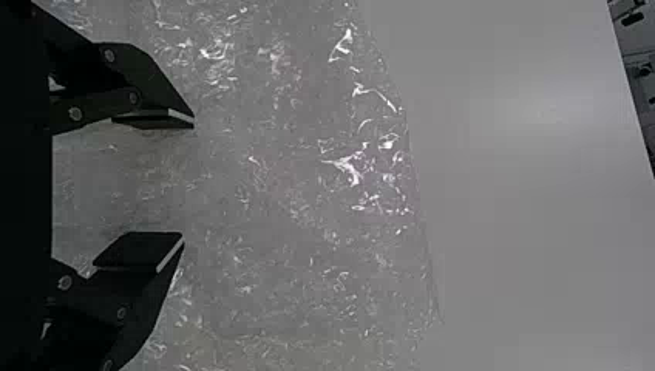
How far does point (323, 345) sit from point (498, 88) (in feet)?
0.71

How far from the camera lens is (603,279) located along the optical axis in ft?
0.81

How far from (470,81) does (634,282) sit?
0.653 feet

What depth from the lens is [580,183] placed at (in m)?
0.26

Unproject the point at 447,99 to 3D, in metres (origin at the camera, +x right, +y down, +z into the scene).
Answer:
(0.080, -0.059, 0.234)

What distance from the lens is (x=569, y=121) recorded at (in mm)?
265

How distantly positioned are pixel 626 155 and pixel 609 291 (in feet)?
0.38

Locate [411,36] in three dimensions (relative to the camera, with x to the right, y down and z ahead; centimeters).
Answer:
(5.5, -10.3, 23.4)

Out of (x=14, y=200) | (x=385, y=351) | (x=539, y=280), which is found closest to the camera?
(x=14, y=200)

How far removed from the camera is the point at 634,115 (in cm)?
28.7

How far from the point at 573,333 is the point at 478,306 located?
81 millimetres

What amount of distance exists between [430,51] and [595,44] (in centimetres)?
17.0

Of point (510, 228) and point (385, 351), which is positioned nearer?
point (385, 351)

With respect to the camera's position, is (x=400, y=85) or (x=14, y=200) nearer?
(x=14, y=200)

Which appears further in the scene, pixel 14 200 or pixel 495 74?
pixel 495 74

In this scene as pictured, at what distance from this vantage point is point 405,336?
0.20 meters

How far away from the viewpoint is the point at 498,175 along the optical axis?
0.771ft

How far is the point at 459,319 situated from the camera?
0.21m

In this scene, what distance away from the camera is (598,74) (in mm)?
284

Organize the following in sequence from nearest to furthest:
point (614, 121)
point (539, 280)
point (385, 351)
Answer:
point (385, 351) → point (539, 280) → point (614, 121)

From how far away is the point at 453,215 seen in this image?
21.8 cm

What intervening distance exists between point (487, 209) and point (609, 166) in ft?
0.43

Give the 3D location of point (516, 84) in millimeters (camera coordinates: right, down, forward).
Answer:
(142, -77, 257)
